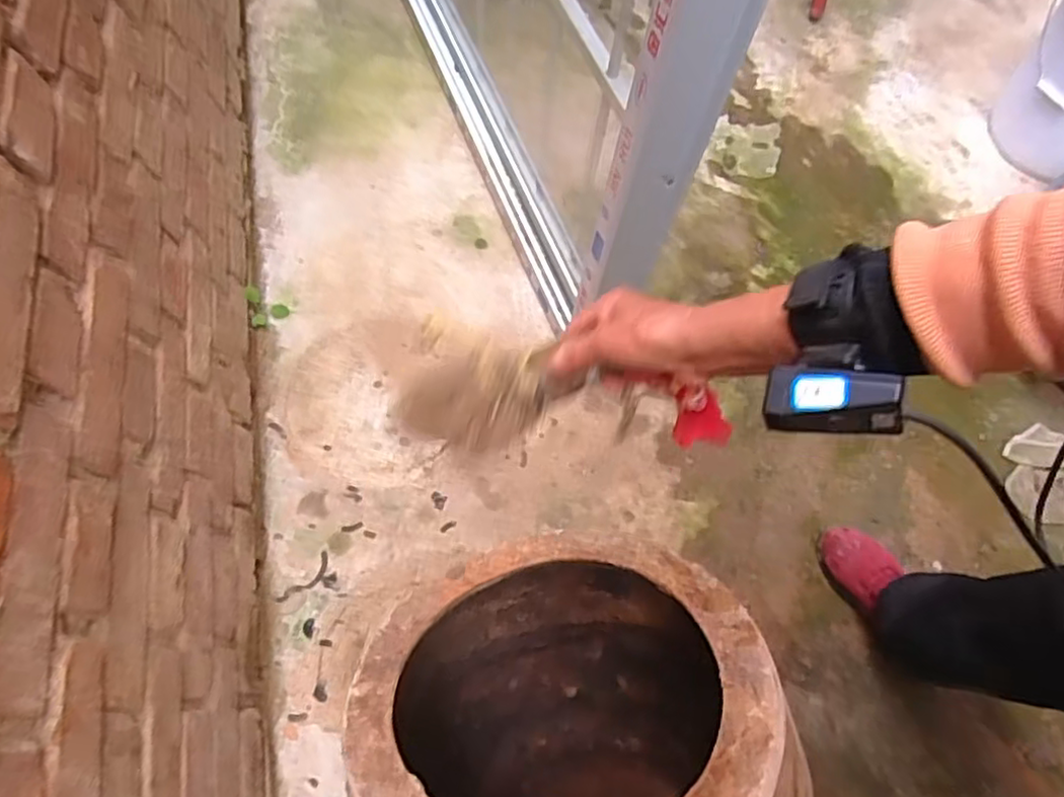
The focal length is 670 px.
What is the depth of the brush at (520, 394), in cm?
50.9
